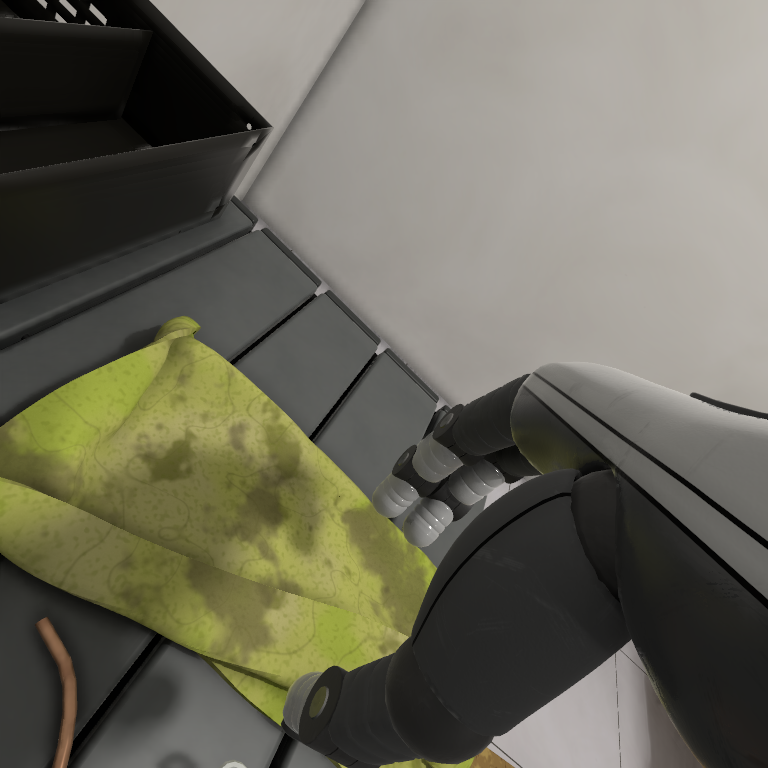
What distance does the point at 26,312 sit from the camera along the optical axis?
20.8cm

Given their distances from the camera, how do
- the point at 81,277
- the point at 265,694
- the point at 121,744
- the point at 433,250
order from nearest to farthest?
the point at 121,744 → the point at 265,694 → the point at 81,277 → the point at 433,250

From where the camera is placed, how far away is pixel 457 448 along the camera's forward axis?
170mm

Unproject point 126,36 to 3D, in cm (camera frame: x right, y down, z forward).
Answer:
(-13.4, -18.0, 26.1)

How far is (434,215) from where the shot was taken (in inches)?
42.40

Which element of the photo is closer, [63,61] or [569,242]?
[63,61]

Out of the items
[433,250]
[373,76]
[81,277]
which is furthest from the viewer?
[433,250]

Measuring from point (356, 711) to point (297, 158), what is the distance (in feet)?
3.855

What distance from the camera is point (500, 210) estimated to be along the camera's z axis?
1.027m

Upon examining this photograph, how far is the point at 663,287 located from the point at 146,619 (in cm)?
107.8

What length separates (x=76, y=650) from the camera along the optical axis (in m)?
0.159

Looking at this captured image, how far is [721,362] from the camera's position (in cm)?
103.1

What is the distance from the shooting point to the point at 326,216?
3.810ft

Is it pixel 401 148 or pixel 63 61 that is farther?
pixel 401 148

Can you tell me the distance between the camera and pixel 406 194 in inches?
42.31

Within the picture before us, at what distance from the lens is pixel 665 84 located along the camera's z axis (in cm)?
84.0

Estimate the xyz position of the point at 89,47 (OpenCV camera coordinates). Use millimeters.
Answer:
(-145, -166, 248)

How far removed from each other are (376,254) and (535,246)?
354 millimetres

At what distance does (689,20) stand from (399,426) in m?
0.893

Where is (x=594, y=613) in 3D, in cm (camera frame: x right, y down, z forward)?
(3.1, 3.4, 7.5)

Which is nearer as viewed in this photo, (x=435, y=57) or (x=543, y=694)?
(x=543, y=694)

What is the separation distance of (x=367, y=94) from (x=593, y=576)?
110.9 cm

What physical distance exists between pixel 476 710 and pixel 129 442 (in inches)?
6.63
